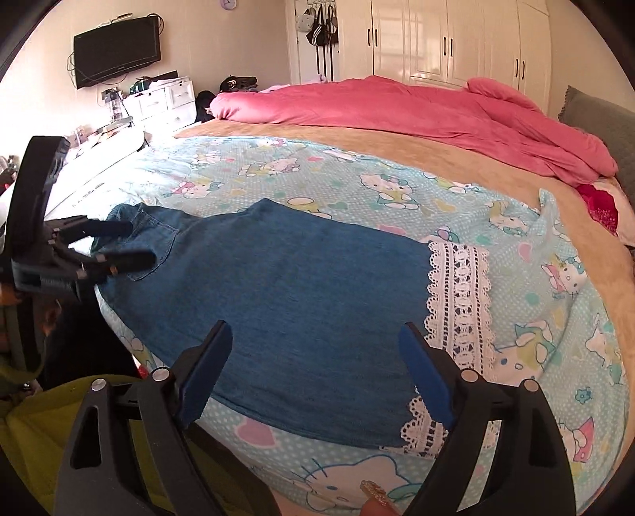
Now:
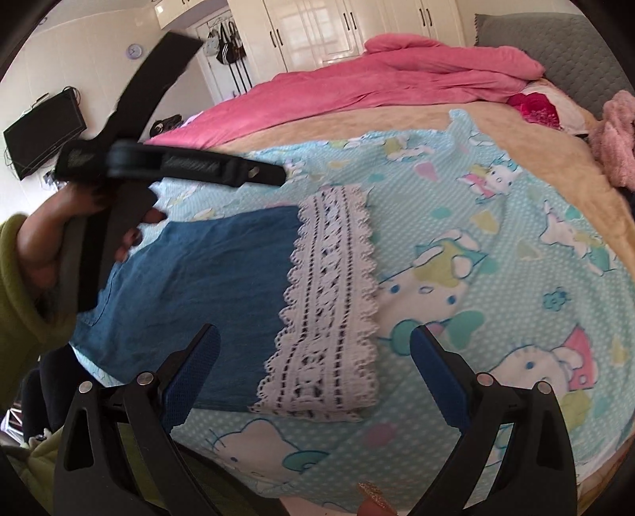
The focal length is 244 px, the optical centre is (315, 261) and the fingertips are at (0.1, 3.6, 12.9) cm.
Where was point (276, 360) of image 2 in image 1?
[420, 405]
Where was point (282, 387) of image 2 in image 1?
[430, 433]
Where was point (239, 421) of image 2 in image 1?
[357, 456]
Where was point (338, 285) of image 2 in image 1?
[474, 350]
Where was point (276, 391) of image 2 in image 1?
[423, 436]
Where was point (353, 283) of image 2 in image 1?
[483, 351]
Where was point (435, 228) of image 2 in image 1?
[528, 312]
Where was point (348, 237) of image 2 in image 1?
[477, 303]
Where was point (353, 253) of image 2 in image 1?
[480, 320]
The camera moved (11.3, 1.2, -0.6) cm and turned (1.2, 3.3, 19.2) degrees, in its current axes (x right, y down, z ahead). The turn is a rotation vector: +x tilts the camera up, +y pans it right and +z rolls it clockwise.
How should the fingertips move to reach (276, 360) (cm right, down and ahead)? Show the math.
Match in image 1: (420, 405)
Lens distortion: too large to triangulate
Estimated depth ≈ 13.9 cm
Right of the camera ≈ -2.4 cm
Down from the camera ≈ 6.1 cm
Offset = (right, down, depth) - fingertips = (-2.4, 6.1, 13.9) - (0.1, 3.6, 12.9) = (-2.5, 2.5, 1.0) cm
Between the fingers? no
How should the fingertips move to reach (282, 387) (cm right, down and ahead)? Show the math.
Match in image 1: (430, 433)
Lens distortion: too large to triangulate
Estimated depth ≈ 11.9 cm
Right of the camera ≈ -1.8 cm
Down from the camera ≈ 6.9 cm
Offset = (right, down, depth) - fingertips = (-1.8, 6.9, 11.9) - (0.1, 3.6, 12.9) = (-1.9, 3.3, -1.0) cm
Between the fingers? no
